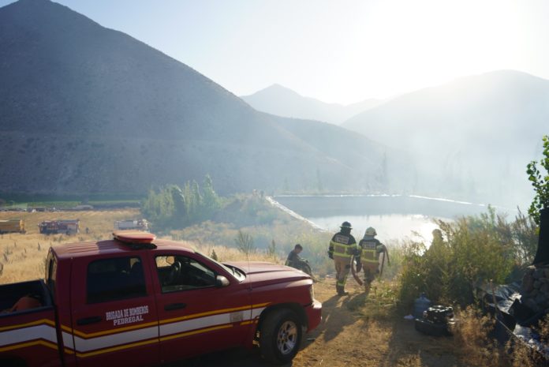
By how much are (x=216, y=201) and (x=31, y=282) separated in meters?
37.6

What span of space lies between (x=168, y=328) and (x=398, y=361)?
146 inches

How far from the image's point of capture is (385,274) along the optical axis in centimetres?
1319

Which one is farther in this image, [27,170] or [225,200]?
[27,170]

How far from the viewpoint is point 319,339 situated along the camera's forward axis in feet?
22.9

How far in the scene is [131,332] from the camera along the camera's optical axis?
4535 mm

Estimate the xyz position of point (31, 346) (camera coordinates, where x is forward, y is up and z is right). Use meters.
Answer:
(3.97, -1.71, -2.55)

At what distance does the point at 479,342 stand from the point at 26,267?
43.2 ft

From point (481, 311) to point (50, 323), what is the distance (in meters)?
7.11

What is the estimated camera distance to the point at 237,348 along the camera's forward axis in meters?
6.47

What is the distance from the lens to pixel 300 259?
11250mm

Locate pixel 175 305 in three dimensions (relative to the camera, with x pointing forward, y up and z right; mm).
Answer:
(4848, -1563, -1266)

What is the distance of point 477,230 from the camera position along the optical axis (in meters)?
11.2

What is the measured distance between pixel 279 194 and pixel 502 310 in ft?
179

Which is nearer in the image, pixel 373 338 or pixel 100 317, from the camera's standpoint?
pixel 100 317

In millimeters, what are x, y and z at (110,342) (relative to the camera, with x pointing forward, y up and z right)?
(4414, -1846, -1905)

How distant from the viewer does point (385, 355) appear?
248 inches

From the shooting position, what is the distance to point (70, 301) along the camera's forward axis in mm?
4234

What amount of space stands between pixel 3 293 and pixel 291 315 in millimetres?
4023

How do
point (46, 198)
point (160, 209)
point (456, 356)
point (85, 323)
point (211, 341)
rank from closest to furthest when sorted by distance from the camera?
1. point (85, 323)
2. point (211, 341)
3. point (456, 356)
4. point (160, 209)
5. point (46, 198)

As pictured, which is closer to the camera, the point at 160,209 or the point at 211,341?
the point at 211,341

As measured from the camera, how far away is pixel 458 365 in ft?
19.5

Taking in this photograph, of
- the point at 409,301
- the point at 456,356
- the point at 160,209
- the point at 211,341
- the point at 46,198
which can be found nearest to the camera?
the point at 211,341
